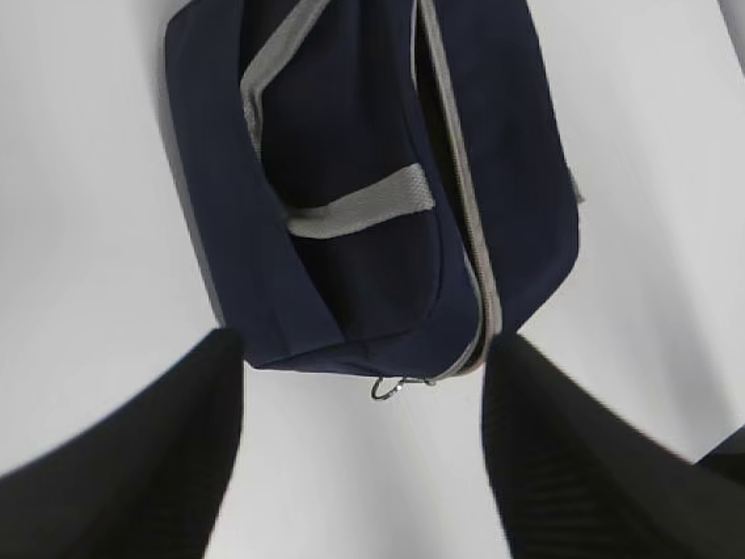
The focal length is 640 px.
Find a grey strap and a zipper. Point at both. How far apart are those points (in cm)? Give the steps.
Grey strap: at (403, 193), depth ~ 25.8 cm
Zipper: at (479, 265), depth ~ 27.9 cm
Gap across the image ~ 4.6 cm
Depth gap = 27.9 - 25.8 = 2.1 cm
Total distance = sqrt(gap across the image**2 + depth gap**2) = sqrt(4.6**2 + 2.1**2) = 5.1 cm
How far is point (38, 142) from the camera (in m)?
0.345
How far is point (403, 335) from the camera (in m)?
0.277
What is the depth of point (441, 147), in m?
0.272
